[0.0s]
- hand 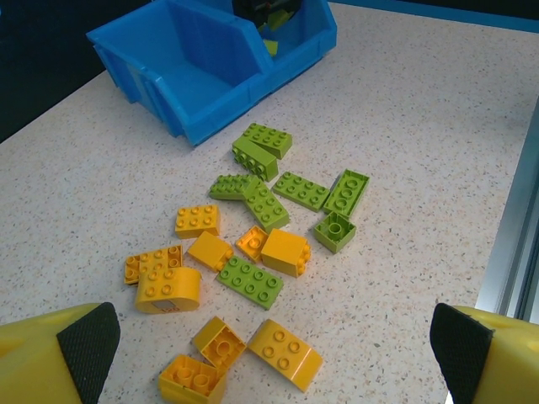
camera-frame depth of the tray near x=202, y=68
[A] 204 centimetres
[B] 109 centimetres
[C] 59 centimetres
[C] 59 centimetres
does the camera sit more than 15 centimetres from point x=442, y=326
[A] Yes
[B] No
[B] No
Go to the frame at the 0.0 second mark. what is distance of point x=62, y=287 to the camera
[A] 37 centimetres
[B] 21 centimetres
[A] 37 centimetres
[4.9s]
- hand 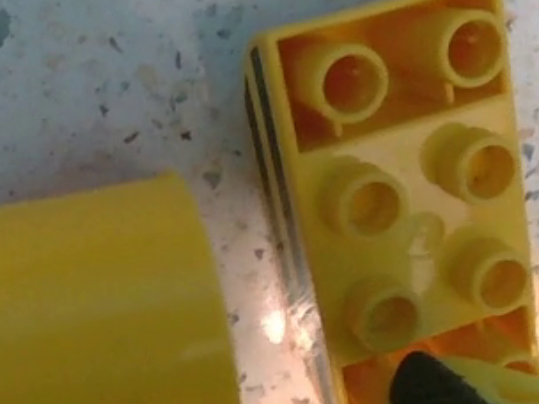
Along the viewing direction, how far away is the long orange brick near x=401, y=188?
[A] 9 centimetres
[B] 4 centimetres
[A] 9 centimetres
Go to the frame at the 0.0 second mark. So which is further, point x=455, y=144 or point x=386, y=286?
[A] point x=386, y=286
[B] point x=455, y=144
[B] point x=455, y=144
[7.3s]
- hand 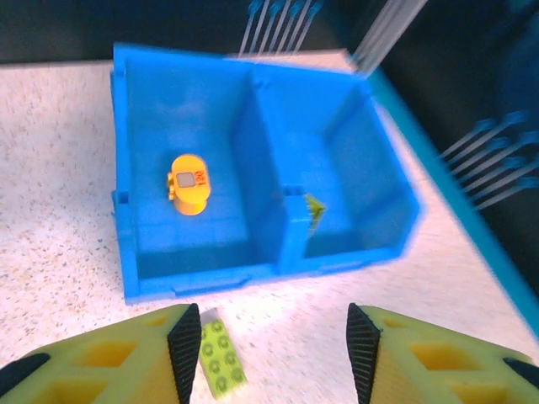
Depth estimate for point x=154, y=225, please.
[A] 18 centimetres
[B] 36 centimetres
[B] 36 centimetres
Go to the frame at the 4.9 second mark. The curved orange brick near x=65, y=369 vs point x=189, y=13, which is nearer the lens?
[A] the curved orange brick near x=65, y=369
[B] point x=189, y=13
[A] the curved orange brick near x=65, y=369
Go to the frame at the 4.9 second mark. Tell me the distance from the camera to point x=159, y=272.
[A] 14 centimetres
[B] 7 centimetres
[B] 7 centimetres
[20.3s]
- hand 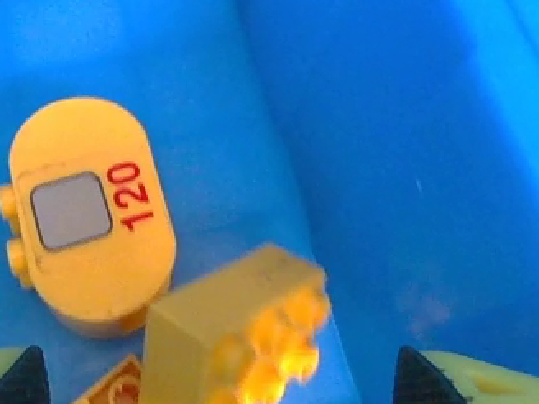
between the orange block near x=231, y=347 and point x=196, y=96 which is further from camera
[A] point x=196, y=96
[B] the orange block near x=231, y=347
[A] point x=196, y=96
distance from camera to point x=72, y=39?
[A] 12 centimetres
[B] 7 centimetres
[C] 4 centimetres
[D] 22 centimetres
[D] 22 centimetres
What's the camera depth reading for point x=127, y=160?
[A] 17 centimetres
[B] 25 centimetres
[A] 17 centimetres
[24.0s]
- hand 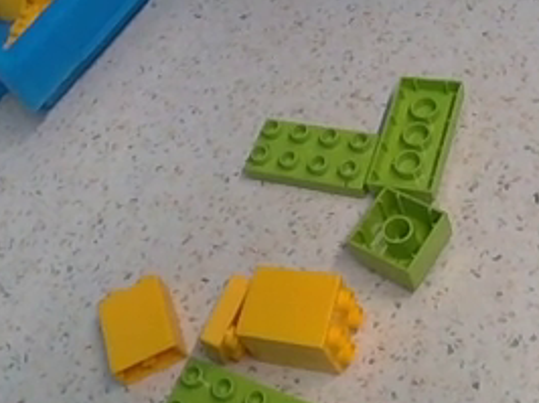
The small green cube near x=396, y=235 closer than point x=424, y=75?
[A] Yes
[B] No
[A] Yes
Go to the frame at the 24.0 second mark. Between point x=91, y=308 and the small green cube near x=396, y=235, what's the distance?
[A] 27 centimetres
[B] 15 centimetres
[B] 15 centimetres
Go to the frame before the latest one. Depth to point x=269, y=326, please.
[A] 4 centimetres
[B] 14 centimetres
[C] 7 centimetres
[B] 14 centimetres
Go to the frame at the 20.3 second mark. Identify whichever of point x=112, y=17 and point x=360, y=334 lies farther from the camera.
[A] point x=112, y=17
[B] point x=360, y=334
[A] point x=112, y=17
